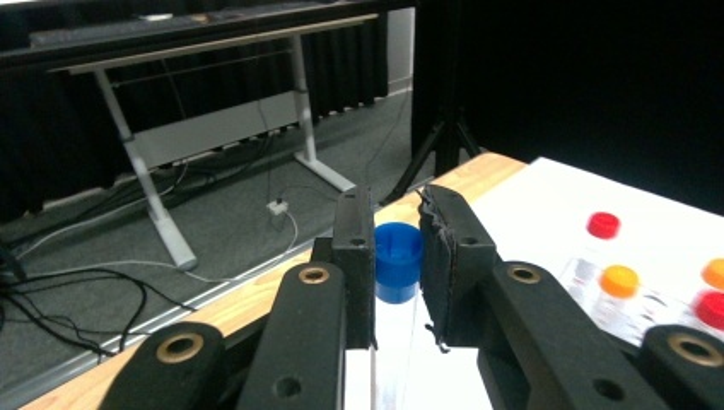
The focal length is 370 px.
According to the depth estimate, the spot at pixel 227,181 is 1.9 metres from the camera.
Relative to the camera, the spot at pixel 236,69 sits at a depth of 1.9 metres.
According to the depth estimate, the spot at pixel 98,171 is 1.8 metres from the camera.
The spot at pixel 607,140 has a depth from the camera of 1.0 metres.
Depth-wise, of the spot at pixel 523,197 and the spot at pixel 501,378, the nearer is the spot at pixel 501,378.
